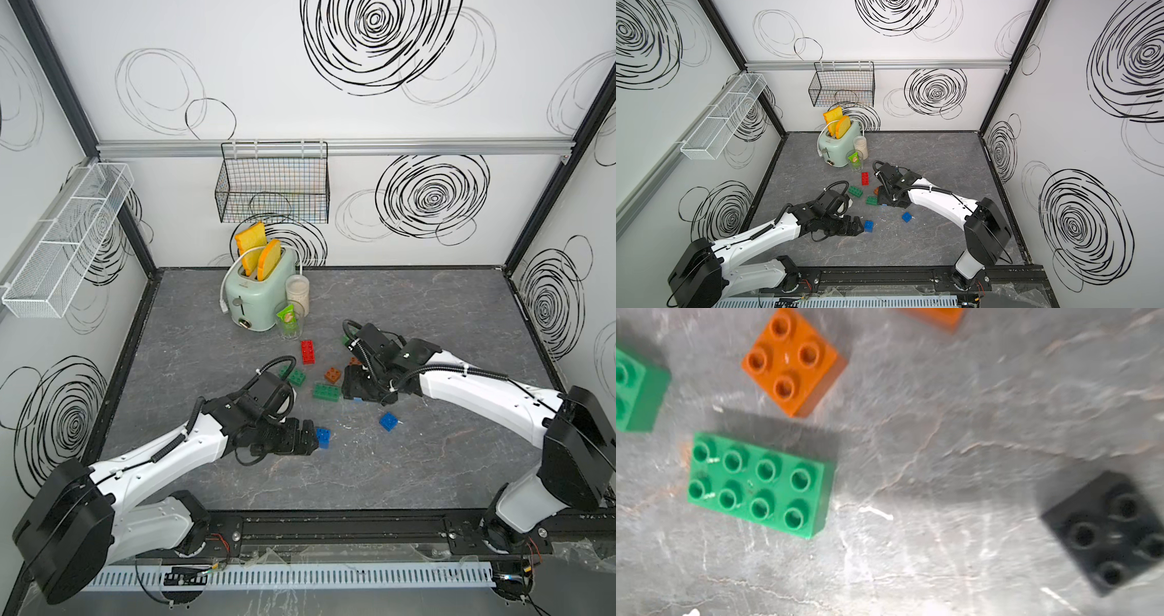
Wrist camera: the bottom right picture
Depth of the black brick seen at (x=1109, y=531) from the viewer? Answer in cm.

around 15.0 cm

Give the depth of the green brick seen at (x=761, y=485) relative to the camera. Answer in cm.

around 18.4 cm

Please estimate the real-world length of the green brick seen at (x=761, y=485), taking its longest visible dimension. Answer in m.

around 0.066 m

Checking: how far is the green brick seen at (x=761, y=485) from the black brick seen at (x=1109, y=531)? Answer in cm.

around 13.8 cm

